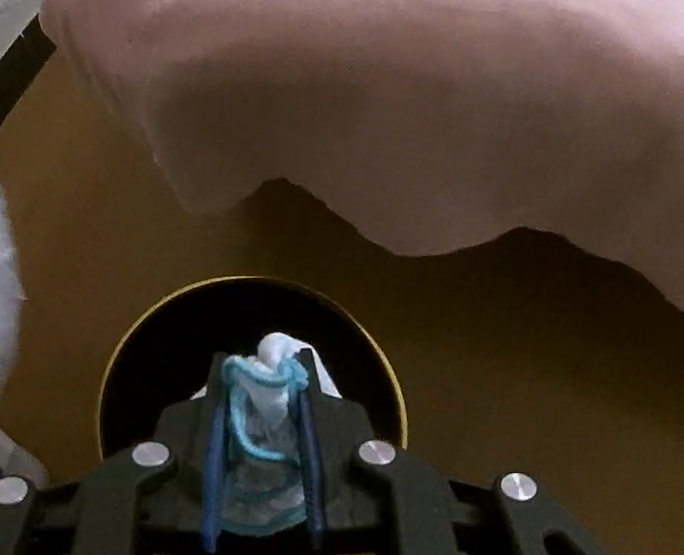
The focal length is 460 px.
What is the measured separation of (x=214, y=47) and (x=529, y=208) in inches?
8.94

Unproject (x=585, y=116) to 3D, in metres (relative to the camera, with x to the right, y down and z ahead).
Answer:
(0.129, -0.079, 0.202)

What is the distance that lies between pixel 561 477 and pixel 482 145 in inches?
18.12

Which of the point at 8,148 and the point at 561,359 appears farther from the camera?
the point at 8,148

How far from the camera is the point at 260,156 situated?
327mm

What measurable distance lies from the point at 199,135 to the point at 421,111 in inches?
6.54

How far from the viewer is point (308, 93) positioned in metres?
0.24

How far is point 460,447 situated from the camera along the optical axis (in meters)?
0.52

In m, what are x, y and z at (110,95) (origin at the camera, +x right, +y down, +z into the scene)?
(-0.198, -0.161, 0.341)

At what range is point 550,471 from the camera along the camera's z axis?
1.633 ft

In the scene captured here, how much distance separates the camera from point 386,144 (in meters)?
0.26

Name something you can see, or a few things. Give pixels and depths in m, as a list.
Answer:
- crumpled blue-and-white wrapper (268, 424): 0.093 m

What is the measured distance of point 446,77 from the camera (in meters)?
0.21

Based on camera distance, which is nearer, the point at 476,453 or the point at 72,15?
the point at 72,15

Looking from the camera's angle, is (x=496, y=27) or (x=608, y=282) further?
(x=608, y=282)

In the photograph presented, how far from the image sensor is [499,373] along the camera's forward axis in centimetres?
53.8

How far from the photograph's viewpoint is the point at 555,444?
0.51m

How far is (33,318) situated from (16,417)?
165 millimetres
